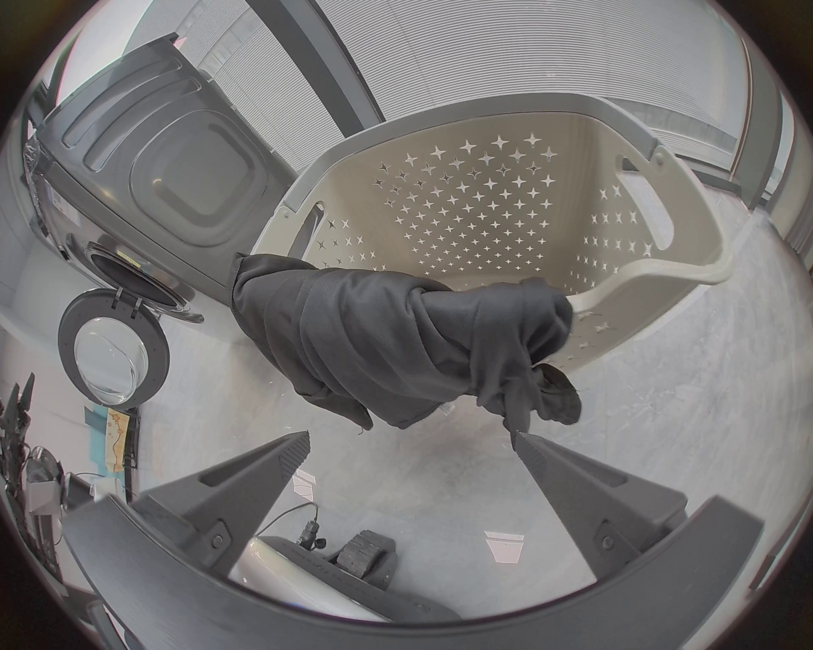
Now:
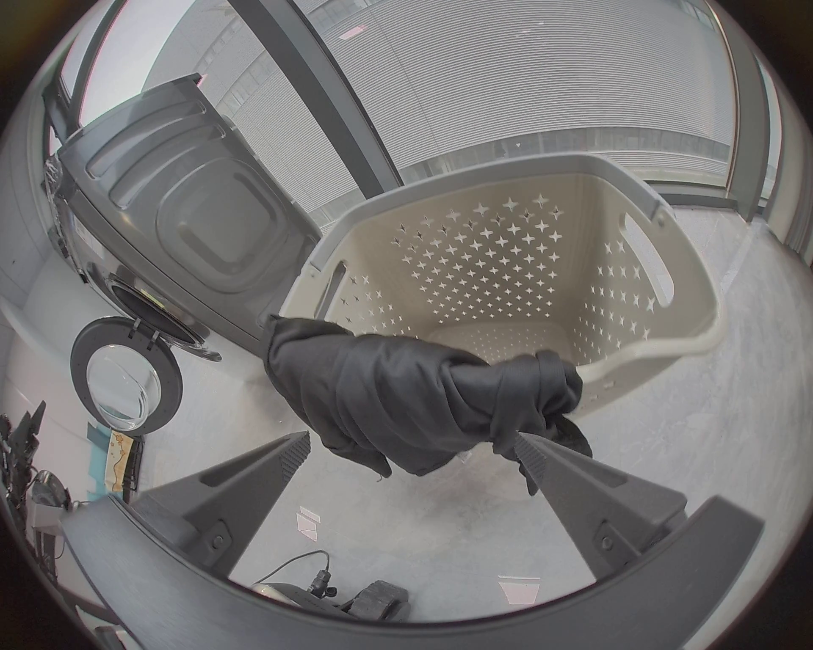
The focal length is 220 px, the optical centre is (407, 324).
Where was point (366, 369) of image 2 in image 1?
[330, 298]
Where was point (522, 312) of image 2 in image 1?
[511, 265]
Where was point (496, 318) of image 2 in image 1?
[484, 270]
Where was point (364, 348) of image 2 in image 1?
[330, 278]
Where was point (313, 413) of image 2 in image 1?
[281, 355]
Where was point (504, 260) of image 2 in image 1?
[493, 205]
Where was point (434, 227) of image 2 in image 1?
[418, 165]
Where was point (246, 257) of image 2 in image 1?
[223, 209]
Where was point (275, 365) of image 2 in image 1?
[238, 302]
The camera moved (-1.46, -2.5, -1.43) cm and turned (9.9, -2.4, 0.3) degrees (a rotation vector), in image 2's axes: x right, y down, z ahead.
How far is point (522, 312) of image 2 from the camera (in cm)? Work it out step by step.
Same point in image 1: (511, 265)
Lens distortion: too large to triangulate
Estimated depth ≈ 44.0 cm
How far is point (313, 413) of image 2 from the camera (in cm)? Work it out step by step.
Same point in image 1: (281, 355)
Lens distortion: too large to triangulate
Estimated depth ≈ 17.4 cm
